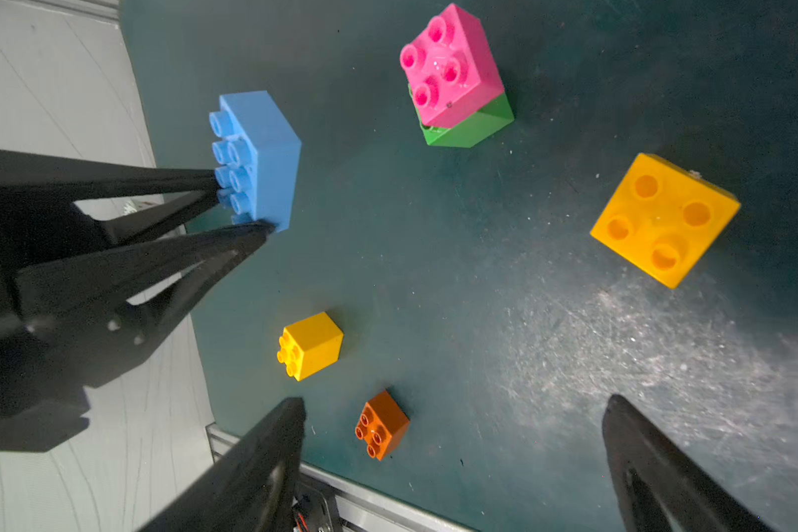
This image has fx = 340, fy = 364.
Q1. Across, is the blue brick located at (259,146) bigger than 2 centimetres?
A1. Yes.

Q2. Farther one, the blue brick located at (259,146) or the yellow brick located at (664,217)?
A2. The blue brick is the farther one.

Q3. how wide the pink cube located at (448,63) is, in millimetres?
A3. It's about 36 millimetres across.

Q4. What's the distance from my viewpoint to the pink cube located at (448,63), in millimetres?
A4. About 129 millimetres.

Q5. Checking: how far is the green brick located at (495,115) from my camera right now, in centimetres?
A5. Close to 16.2 centimetres.

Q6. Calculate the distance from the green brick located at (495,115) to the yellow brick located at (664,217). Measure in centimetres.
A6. My estimate is 8.5 centimetres.

